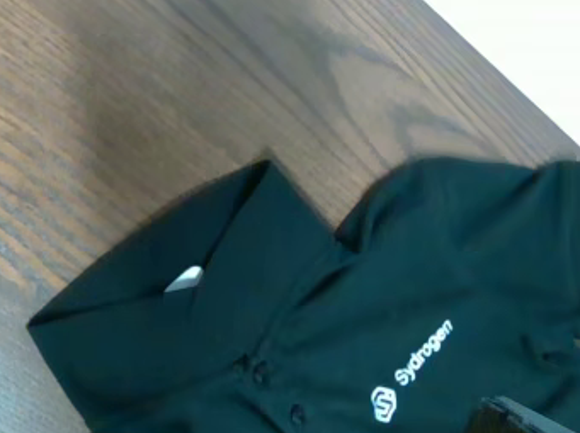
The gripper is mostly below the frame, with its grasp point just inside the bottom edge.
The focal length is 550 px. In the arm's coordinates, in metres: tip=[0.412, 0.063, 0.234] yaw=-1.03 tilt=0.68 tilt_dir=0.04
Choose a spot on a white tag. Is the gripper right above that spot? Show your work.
White tag: at (189, 279)
Going straight down, the gripper lands at: (57, 339)
Error right in the image ≈ 0.080 m
Error up in the image ≈ 0.036 m
Image right, in the arm's axes = (cos(yaw), sin(yaw)) = (cos(-1.03), sin(-1.03)) = (0.515, -0.857)
Image up, in the arm's axes = (-sin(yaw), cos(yaw)) = (0.857, 0.515)
Move = error right * image right + error up * image up = 0.080 * (0.515, -0.857) + 0.036 * (0.857, 0.515) = (0.072, -0.050) m
Goal = tip + move = (0.412, 0.063) + (0.072, -0.050) = (0.484, 0.013) m
Distance to move = sqrt(0.072^2 + (-0.050)^2) = 0.088 m
Lined up (within 0.02 m)? 0.088 >= 0.02, so no
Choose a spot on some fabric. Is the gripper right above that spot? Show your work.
Fabric: at (276, 386)
Going straight down, the gripper lands at: (57, 339)
Error right in the image ≈ 0.138 m
Error up in the image ≈ -0.032 m
Image right, in the arm's axes = (cos(yaw), sin(yaw)) = (cos(-1.03), sin(-1.03)) = (0.515, -0.857)
Image up, in the arm's axes = (-sin(yaw), cos(yaw)) = (0.857, 0.515)
Move = error right * image right + error up * image up = 0.138 * (0.515, -0.857) + (-0.032) * (0.857, 0.515) = (0.044, -0.135) m
Goal = tip + move = (0.412, 0.063) + (0.044, -0.135) = (0.456, -0.072) m
Distance to move = sqrt(0.044^2 + (-0.135)^2) = 0.142 m
Lined up (within 0.02 m)? 0.142 >= 0.02, so no
